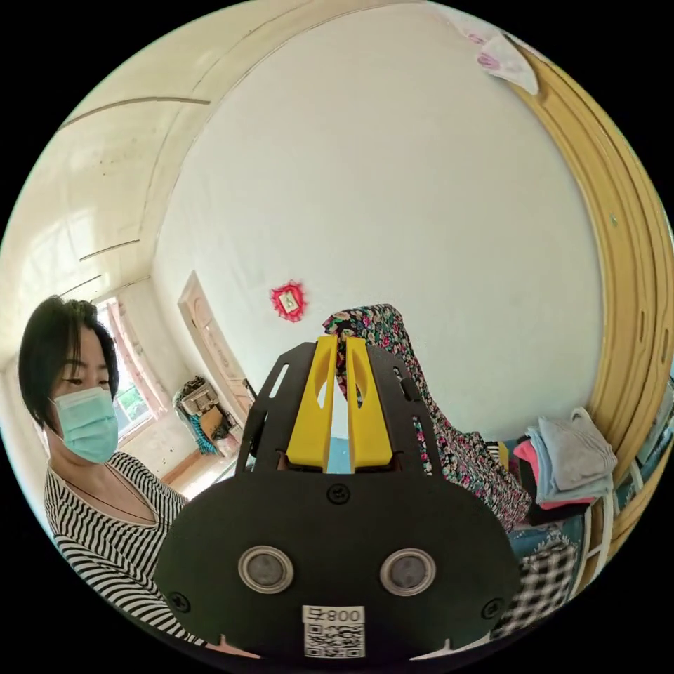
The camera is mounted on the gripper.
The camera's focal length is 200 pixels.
Find the distance between the spot at pixel 299,331 and the camera. Answer: 1.07 meters
What's the z-distance of the spot at pixel 288,332 from the camera? Answer: 1.12 meters
When you look at this photo, can you tell me which of the two, the spot at pixel 210,364 or the spot at pixel 460,260, is positioned farther away from the camera that took it? Answer: the spot at pixel 210,364
What's the range from the camera to the spot at pixel 230,413? Answer: 2.48 meters
Which is at a greater distance from the camera, the spot at pixel 163,395 or the spot at pixel 208,281? Answer: the spot at pixel 163,395
